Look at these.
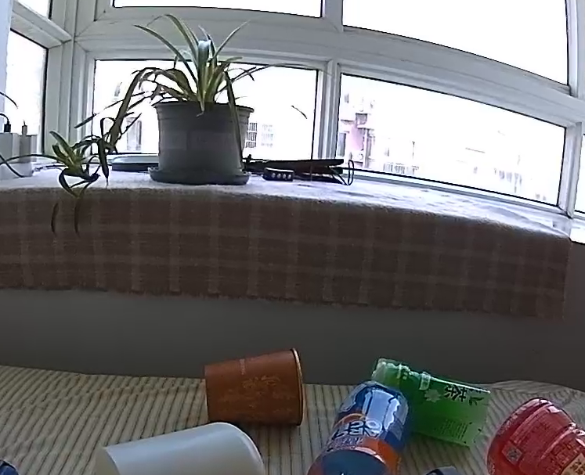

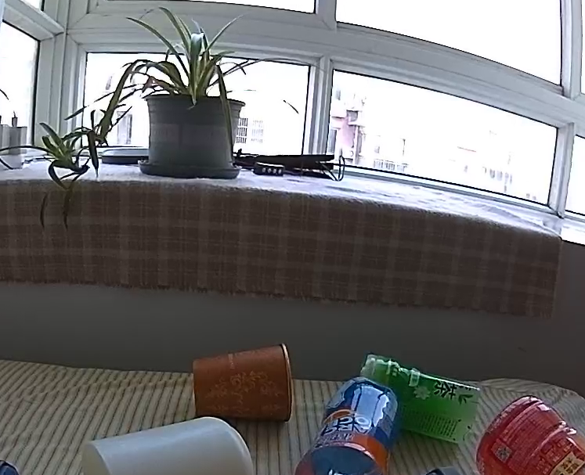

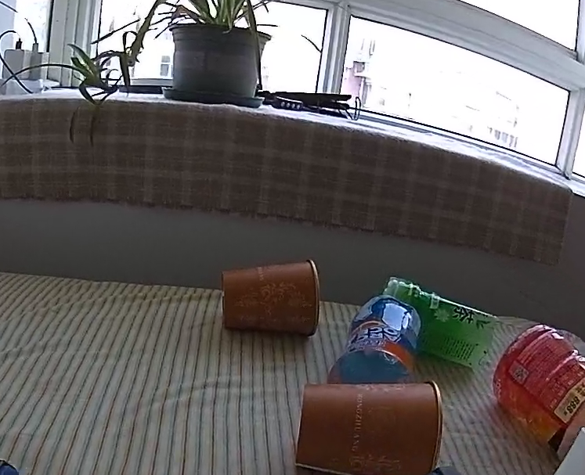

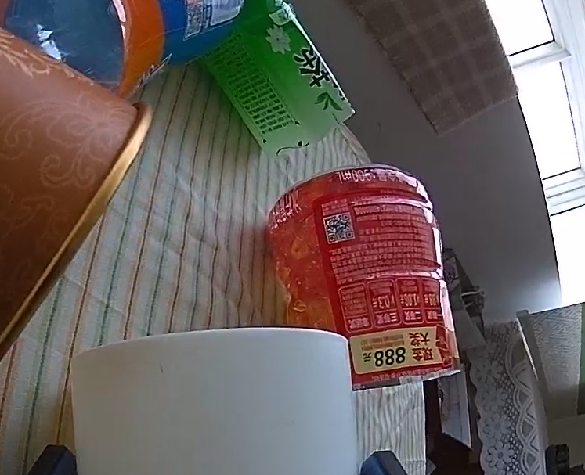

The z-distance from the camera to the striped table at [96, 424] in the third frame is 27.9 cm.
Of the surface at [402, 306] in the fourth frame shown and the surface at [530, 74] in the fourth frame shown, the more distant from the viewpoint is the surface at [530, 74] in the fourth frame shown.
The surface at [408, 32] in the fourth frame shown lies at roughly 45.7 cm from the camera.
